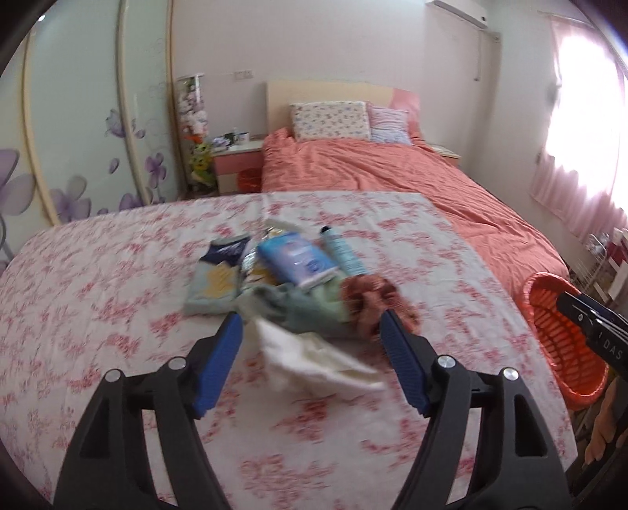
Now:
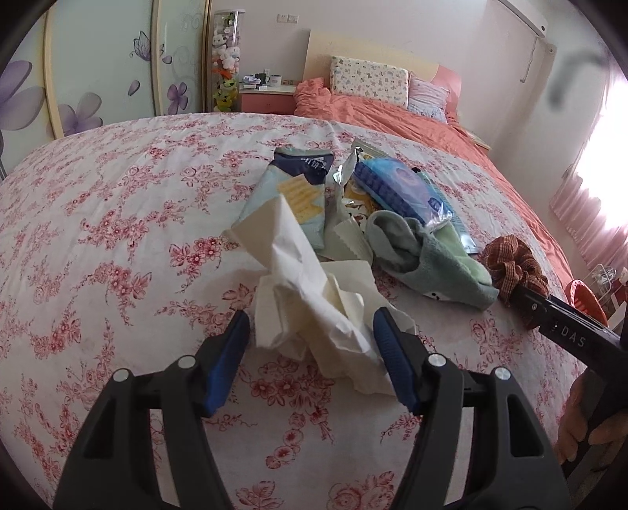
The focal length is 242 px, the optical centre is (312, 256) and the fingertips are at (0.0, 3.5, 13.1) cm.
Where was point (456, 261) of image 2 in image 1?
[315, 311]
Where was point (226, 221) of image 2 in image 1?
[182, 300]
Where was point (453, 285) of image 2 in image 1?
[317, 326]
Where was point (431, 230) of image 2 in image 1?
[304, 288]
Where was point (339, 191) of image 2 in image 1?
[248, 269]
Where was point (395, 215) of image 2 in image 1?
[266, 287]
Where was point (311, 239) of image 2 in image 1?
[227, 306]
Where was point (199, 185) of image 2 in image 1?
[166, 275]
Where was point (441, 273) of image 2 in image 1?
[304, 320]
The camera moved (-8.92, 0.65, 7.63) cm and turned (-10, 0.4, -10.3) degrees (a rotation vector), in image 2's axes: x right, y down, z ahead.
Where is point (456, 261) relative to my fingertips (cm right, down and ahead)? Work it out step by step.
Match in image 1: (315, 311)
Lens distortion: too large to triangulate
Depth by eye ≈ 12.8 cm
Right of the camera ≈ 8.8 cm
Down from the camera ≈ 0.3 cm
From the fingertips = (right, down, depth) − fingertips = (8.8, 0.3, 12.8) − (0.0, 3.5, 13.1) = (8.8, -3.2, -0.3) cm
Between the fingers? no
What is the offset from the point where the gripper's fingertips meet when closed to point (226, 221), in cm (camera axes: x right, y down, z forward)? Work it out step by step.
Match in image 1: (182, 300)
Lens distortion: too large to triangulate
Depth by eye ≈ 17.0 cm
Right of the camera ≈ -6.4 cm
Down from the camera ≈ -2.6 cm
From the fingertips = (right, down, depth) − fingertips = (-6.4, -2.6, 17.0) − (0.0, 3.5, 13.1) = (-6.4, -6.1, 3.9) cm
Between the fingers? no
